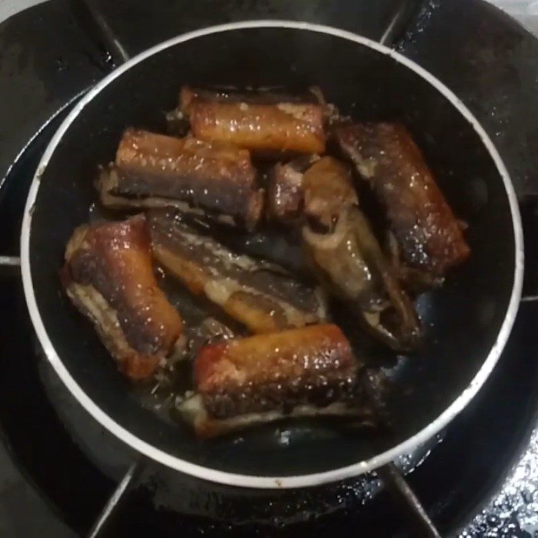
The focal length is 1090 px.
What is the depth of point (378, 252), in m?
0.497
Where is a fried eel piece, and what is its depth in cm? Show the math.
Location: (353, 256)
Endpoints: (309, 169), (403, 350)
Span in pixels = √((403 − 309)² + (350 − 169)²) = 204 px
Actual span ≈ 9.3 cm
Depth = focal length × actual span / span in pixels = 1090 × 9.3 / 204 = 49.7 cm
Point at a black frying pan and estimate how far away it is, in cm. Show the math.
Location: (361, 95)
Endpoints: (31, 186), (516, 300)
Span in pixels = √((516 − 31)² + (300 − 186)²) = 498 px
Actual span ≈ 22.9 cm
Depth = focal length × actual span / span in pixels = 1090 × 22.9 / 498 = 50.1 cm
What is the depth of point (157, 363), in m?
0.483
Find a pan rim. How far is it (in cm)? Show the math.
Location: (276, 480)
Endpoints: (27, 302), (521, 265)
Span in pixels = √((521 − 27)² + (302 − 265)²) = 495 px
Actual span ≈ 20.8 cm
Depth = focal length × actual span / span in pixels = 1090 × 20.8 / 495 = 45.8 cm
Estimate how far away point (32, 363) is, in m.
0.509
